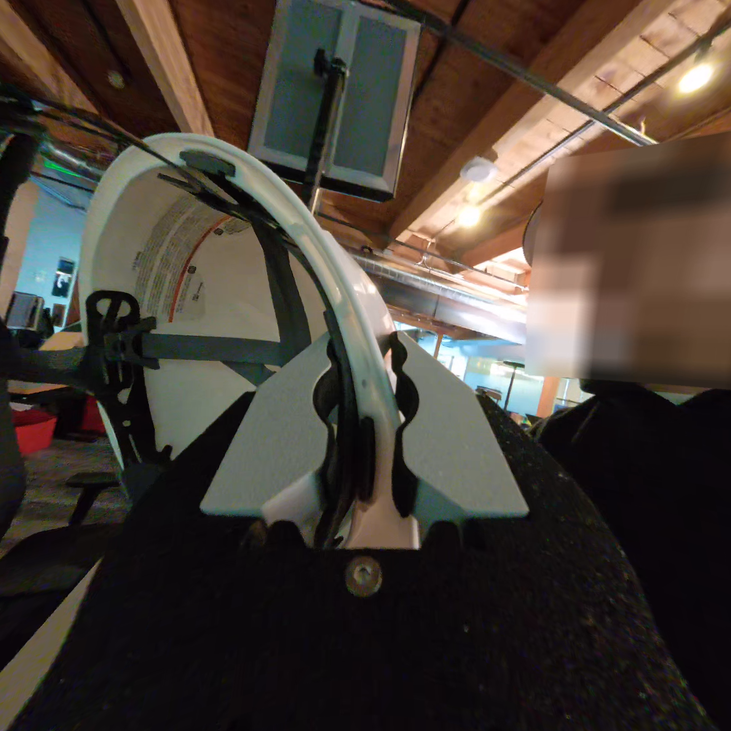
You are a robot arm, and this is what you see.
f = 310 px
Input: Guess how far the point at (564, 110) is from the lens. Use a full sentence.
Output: Measured from the camera, the point at (564, 110) is 224.2 centimeters away.
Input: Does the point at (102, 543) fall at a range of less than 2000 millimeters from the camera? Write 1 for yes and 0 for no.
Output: 1
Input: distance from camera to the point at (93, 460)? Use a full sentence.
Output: The estimated depth of the point at (93, 460) from the camera is 258.9 centimeters.
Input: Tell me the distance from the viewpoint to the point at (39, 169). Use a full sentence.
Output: The estimated depth of the point at (39, 169) from the camera is 479.3 centimeters.
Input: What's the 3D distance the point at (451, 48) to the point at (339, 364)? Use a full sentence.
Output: The point at (451, 48) and the point at (339, 364) are 288.0 centimeters apart.
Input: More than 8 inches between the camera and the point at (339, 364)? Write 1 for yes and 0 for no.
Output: 0
